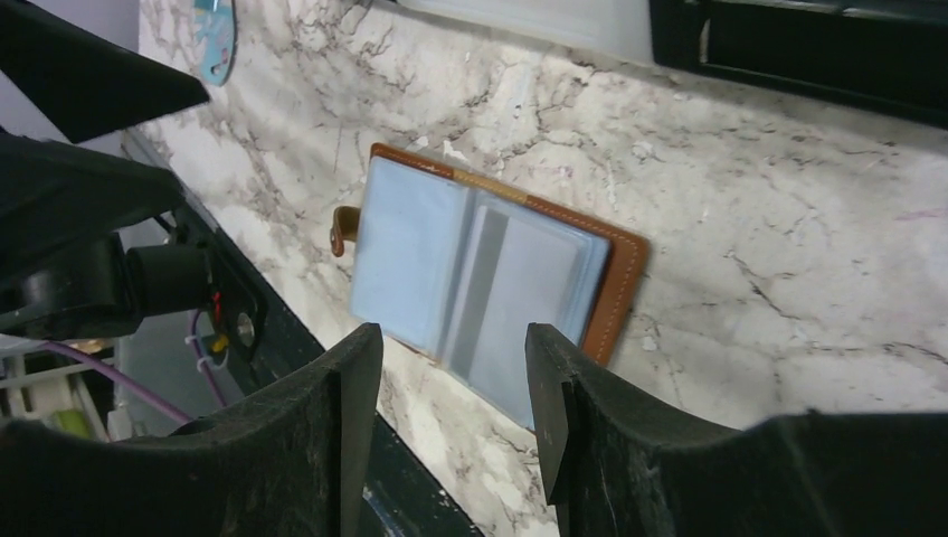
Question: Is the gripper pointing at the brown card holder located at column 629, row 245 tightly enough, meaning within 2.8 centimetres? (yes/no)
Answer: no

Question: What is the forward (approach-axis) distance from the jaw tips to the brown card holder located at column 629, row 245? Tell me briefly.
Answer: It's 4.2 centimetres.

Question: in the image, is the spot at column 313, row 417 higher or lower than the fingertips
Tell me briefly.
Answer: In the image, the spot at column 313, row 417 appears lower than the fingertips.

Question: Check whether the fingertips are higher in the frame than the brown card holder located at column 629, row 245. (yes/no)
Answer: No.

